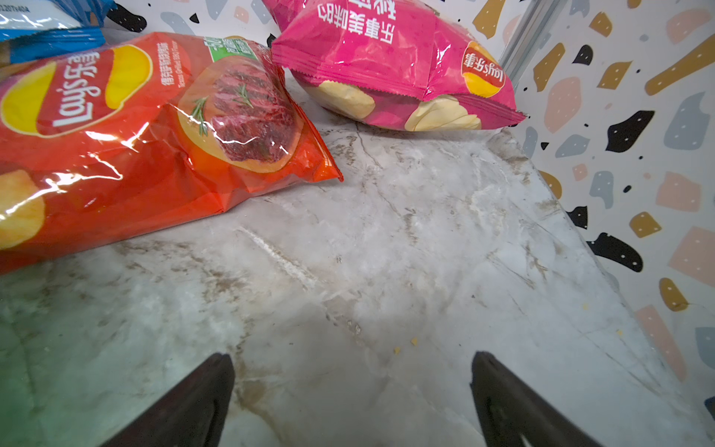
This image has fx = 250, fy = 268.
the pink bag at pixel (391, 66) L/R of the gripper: Right
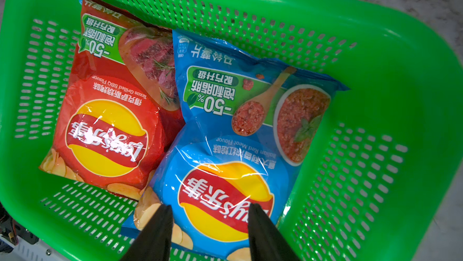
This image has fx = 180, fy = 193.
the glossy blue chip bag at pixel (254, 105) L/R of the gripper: Right
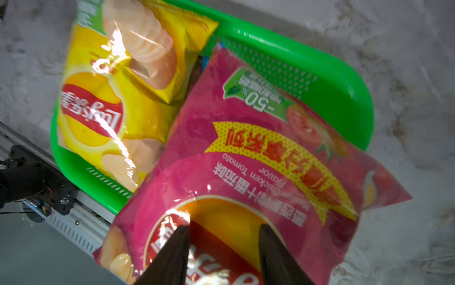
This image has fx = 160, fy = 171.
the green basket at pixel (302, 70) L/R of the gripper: Right
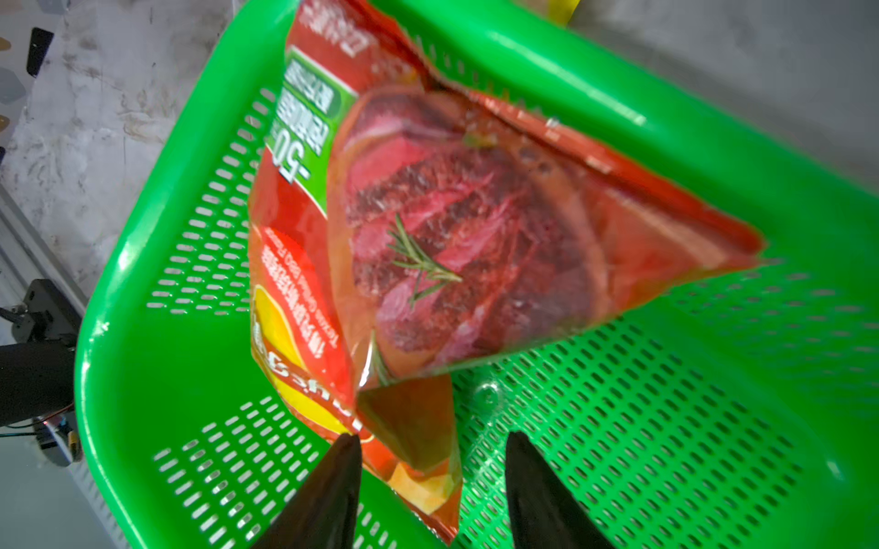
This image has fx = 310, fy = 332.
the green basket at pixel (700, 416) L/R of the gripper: Right
